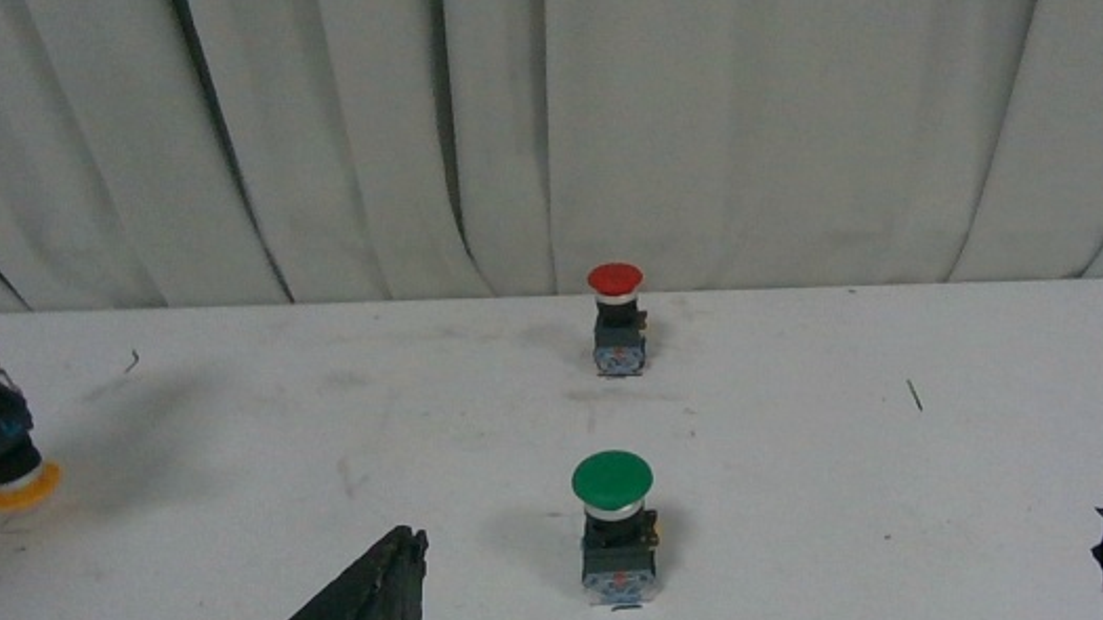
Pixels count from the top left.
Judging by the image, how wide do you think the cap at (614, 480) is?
approx. 3.4 centimetres
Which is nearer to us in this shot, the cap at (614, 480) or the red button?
the cap
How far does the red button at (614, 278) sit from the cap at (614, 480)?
approx. 21.4 centimetres
